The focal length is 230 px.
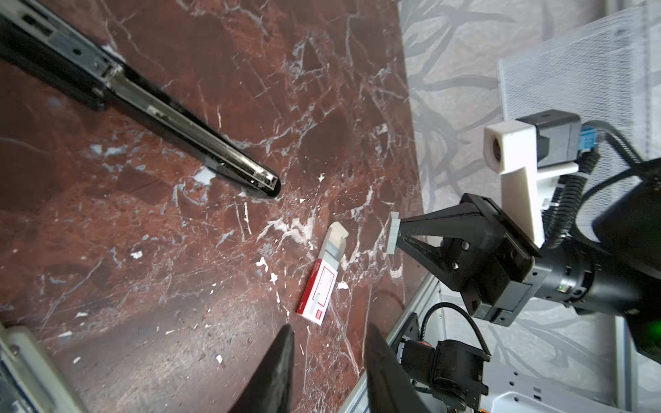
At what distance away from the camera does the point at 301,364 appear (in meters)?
0.287

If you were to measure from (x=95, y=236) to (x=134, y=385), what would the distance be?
103 mm

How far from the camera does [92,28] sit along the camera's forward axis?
0.522 feet

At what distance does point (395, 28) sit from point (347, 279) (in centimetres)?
56.7

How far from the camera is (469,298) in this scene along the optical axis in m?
0.198

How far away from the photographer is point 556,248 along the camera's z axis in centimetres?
18.7

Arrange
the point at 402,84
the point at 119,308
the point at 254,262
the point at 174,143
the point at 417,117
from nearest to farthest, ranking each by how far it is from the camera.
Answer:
the point at 119,308
the point at 174,143
the point at 254,262
the point at 402,84
the point at 417,117

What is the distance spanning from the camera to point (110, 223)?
16.1 cm

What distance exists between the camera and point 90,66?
139 mm

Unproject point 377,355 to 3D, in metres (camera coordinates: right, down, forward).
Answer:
(0.016, 0.045, 0.075)

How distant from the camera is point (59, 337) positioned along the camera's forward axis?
0.463 feet

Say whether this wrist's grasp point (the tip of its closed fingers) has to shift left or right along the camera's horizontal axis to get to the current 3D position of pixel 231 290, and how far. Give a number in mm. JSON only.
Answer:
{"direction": "left", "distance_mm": 94}

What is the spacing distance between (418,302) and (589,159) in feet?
1.615

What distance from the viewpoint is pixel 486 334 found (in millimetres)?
668

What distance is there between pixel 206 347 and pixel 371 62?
19.83 inches

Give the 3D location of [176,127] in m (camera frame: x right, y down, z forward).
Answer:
(-0.115, -0.055, 0.175)

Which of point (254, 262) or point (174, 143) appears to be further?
point (254, 262)

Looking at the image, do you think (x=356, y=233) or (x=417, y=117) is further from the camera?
(x=417, y=117)

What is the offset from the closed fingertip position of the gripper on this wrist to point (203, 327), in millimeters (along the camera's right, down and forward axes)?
(-109, 49, 110)

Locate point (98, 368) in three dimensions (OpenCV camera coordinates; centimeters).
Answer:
(-15.3, 10.1, 15.3)

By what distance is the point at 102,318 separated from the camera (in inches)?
6.13

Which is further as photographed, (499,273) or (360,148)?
(360,148)

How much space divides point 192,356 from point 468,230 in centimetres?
25.0

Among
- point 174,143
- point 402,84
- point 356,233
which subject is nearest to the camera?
point 174,143

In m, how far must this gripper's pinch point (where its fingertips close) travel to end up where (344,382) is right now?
0.323

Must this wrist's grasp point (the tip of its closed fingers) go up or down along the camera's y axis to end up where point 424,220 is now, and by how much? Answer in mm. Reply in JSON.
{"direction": "up", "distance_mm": 38}

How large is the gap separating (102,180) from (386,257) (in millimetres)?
428
